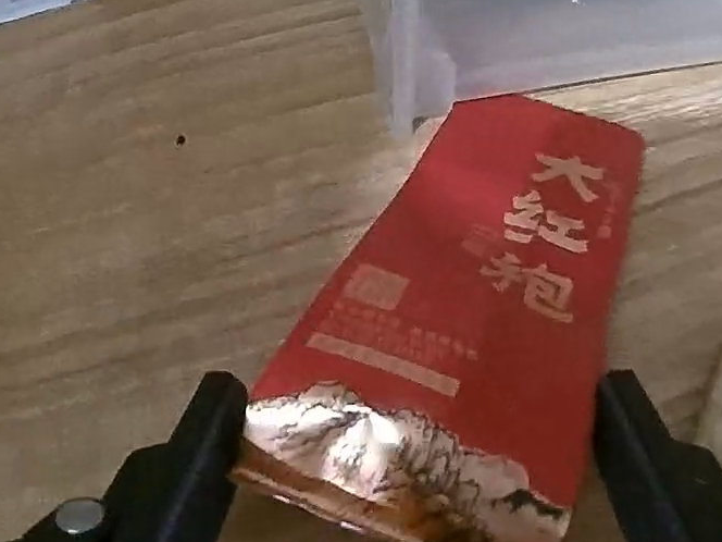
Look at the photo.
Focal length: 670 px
Operator: Would a 77 mm slot accommodate the red tea packet widthwise?
Robot: Yes
Operator: Which lies at the greater depth: the red tea packet or the table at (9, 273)?
Robot: the table
